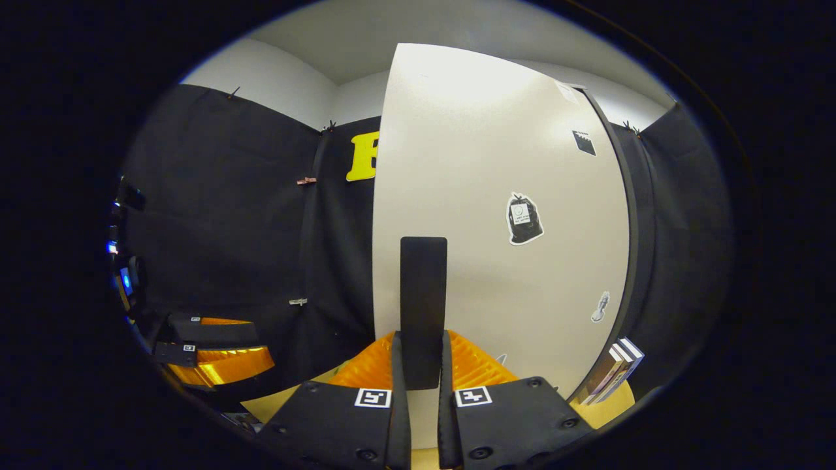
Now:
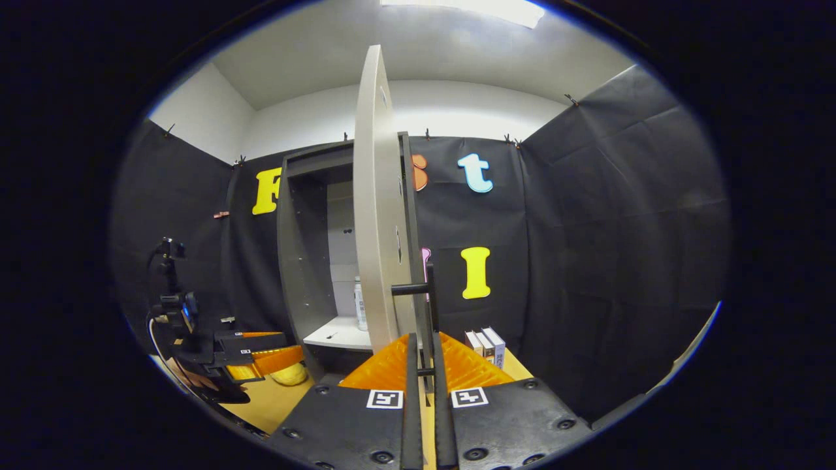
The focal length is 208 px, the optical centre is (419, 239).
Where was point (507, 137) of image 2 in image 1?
[626, 124]
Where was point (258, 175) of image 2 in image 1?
[354, 139]
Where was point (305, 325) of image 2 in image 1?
hidden
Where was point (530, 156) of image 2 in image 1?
[653, 148]
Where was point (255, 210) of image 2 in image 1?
[349, 176]
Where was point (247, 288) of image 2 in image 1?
[333, 267]
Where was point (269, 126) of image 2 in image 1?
[361, 93]
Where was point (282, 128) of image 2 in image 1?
[378, 95]
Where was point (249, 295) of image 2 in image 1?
[334, 275]
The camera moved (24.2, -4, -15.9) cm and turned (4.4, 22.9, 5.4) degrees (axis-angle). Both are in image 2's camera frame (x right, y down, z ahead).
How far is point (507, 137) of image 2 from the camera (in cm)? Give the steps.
Match in image 1: (626, 124)
Lens distortion: too large to triangulate
Depth by eye ~ 119.1 cm
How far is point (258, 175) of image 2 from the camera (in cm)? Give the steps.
Match in image 1: (354, 139)
Lens distortion: too large to triangulate
Depth by eye ~ 92.3 cm
